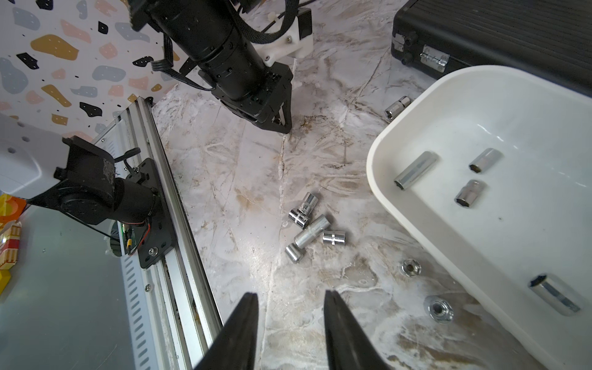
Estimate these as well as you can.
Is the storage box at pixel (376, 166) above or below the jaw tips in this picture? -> Above.
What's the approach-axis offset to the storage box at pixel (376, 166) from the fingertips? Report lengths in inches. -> ~5 inches.
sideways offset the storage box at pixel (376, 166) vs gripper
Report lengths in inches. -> Right: 3 inches.
